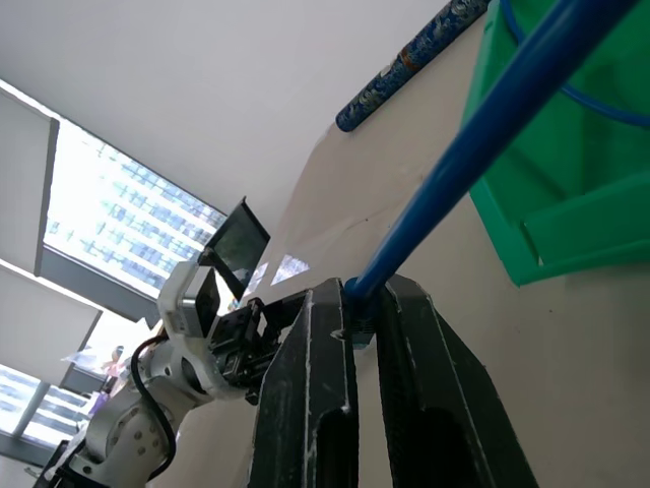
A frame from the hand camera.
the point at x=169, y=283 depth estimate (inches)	11.3
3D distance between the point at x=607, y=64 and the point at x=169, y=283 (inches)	12.1
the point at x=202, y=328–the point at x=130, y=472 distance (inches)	4.7
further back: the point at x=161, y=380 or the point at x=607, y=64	point at x=161, y=380
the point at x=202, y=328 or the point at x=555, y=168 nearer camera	point at x=555, y=168
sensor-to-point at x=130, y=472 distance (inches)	11.5
